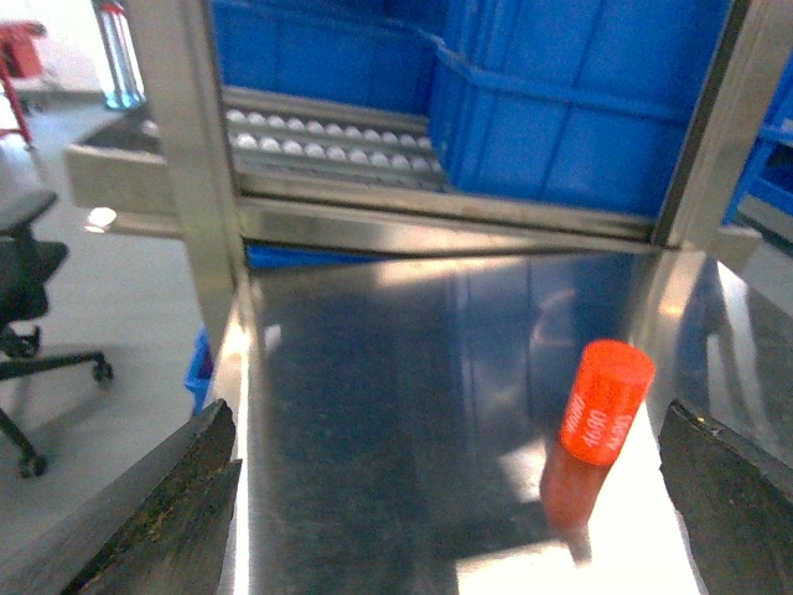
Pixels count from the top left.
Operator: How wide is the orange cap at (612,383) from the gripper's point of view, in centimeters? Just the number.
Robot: 4.4
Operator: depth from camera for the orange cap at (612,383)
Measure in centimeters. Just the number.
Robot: 32.9
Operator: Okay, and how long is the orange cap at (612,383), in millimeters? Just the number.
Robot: 92
